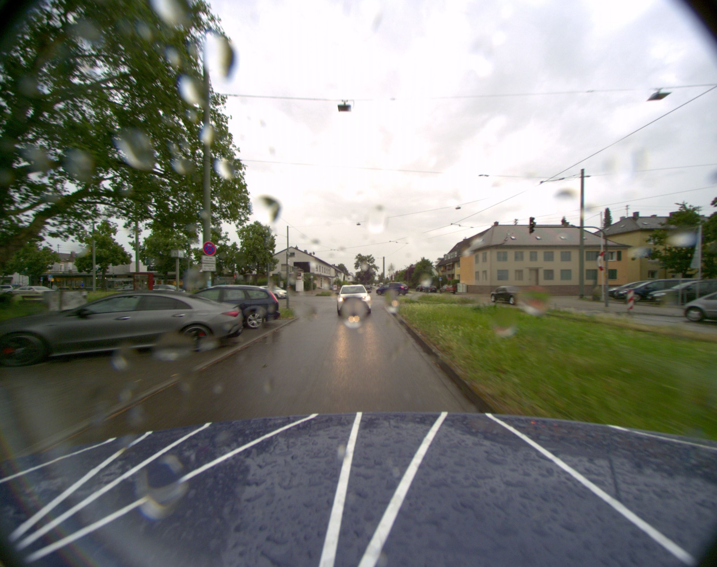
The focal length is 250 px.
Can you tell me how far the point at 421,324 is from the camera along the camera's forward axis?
28.6 ft

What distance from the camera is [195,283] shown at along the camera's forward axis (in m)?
51.4

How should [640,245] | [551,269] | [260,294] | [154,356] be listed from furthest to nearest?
[640,245], [551,269], [260,294], [154,356]

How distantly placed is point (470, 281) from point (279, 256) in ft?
126

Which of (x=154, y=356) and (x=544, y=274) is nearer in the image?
(x=154, y=356)

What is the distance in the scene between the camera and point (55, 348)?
4836 millimetres

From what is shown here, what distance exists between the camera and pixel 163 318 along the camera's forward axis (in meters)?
5.65

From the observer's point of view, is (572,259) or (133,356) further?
(572,259)

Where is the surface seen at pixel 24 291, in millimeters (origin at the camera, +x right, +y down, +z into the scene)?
(-39446, 672, 29640)

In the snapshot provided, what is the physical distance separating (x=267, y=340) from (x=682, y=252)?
181ft

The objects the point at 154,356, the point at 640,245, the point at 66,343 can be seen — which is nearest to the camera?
the point at 66,343

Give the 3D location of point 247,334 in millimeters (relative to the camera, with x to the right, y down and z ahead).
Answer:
(-3848, 1628, 8596)

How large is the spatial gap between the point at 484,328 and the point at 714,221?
35448mm

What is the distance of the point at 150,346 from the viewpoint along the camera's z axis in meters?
5.47

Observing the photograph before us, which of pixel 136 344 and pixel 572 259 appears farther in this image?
pixel 572 259

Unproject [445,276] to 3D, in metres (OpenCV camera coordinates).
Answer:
(19.69, -2.34, 57.64)

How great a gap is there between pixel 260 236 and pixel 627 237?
6160 cm

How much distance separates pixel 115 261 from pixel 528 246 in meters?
68.6

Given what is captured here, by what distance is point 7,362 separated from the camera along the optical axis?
4.50 metres

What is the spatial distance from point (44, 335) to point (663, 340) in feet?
46.0

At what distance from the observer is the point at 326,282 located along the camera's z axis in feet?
212

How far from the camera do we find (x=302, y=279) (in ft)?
147

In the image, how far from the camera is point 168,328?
5.61 metres
